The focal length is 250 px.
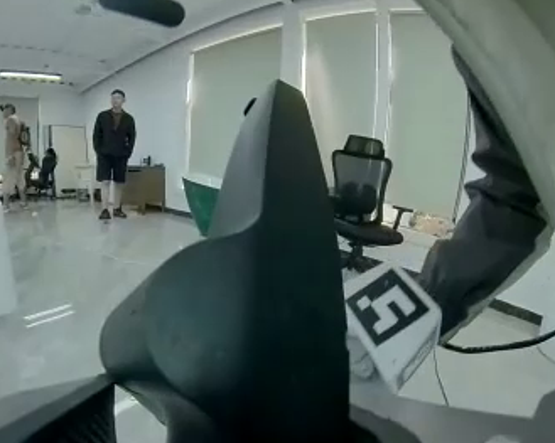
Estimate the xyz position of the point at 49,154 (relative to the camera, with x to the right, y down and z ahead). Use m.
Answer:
(-4.231, -1.499, 3.612)

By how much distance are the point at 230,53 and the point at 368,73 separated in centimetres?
171.5

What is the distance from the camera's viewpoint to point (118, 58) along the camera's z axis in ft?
12.274

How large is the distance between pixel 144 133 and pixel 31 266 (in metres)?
3.223

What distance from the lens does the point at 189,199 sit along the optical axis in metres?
2.570

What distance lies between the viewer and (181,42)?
3.290 meters

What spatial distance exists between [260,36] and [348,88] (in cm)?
125.6

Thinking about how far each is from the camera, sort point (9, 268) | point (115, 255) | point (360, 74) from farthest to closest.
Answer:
point (360, 74) → point (115, 255) → point (9, 268)

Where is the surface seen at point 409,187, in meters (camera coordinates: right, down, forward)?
(1.327, -0.350, 2.611)

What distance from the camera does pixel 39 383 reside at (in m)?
0.475

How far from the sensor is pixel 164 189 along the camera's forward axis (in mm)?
3677

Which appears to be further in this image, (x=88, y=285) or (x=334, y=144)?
(x=334, y=144)

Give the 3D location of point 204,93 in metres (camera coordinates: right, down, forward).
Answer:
(-0.908, -1.802, 3.298)

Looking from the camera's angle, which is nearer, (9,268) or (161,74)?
(9,268)

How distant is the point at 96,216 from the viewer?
112.99 inches

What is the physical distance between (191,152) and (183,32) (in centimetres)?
174.6

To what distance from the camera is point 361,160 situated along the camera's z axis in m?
2.062

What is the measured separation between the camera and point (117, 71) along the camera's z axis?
3.923m

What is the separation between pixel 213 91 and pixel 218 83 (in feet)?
0.434

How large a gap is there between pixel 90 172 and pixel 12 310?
4490mm

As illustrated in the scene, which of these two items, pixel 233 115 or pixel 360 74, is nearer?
pixel 360 74

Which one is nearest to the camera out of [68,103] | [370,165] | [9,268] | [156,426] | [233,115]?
[156,426]

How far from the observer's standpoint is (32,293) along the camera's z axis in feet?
3.018
